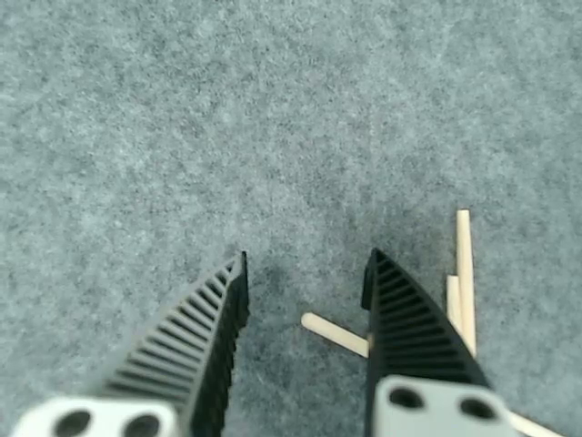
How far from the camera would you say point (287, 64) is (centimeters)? 15.8 centimeters
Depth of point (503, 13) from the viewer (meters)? 0.184 meters
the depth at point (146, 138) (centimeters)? 14.3 centimeters
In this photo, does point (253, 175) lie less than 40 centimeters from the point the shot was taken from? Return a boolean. true
